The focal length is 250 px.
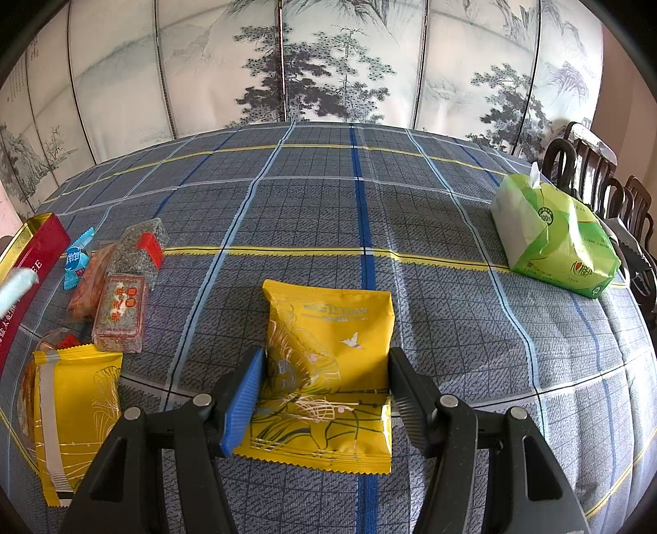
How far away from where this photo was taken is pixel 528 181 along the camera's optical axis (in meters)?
0.15

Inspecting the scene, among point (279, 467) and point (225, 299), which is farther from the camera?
point (225, 299)

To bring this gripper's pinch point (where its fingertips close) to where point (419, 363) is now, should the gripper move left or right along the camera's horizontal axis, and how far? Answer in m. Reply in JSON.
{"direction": "right", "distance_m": 0.049}

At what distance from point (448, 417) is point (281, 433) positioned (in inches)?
2.50

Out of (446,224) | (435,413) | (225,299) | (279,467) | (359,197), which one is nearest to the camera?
(435,413)

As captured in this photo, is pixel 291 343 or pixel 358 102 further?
pixel 358 102

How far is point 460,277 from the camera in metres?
0.16

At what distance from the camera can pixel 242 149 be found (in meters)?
0.32

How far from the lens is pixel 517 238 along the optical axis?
0.16m

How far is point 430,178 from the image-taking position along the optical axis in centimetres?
25.7

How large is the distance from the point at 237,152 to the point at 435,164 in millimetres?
273

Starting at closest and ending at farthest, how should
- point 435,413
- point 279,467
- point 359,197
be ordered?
point 435,413
point 279,467
point 359,197

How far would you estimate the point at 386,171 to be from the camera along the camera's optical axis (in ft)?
0.86

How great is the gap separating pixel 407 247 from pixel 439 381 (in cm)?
10.1

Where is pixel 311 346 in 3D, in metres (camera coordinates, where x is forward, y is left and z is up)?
(0.108, 0.005, -0.027)

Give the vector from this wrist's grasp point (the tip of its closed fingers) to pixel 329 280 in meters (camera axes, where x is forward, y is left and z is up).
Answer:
(0.029, -0.003, 0.039)

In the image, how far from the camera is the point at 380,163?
0.907 feet

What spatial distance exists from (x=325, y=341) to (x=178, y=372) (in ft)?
0.28

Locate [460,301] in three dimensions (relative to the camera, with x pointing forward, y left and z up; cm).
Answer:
(14.7, -8.9, -1.1)

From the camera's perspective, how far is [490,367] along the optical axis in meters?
0.11

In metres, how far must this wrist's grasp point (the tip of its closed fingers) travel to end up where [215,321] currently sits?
0.07

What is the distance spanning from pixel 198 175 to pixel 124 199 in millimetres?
117

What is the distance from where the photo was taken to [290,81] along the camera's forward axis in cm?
64.5

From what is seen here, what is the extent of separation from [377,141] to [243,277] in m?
0.31

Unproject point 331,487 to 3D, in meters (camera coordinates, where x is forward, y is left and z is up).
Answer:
(0.084, -0.003, -0.089)

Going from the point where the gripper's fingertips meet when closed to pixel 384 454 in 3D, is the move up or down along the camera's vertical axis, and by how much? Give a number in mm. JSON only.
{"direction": "down", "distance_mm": 32}

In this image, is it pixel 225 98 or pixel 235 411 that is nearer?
pixel 235 411
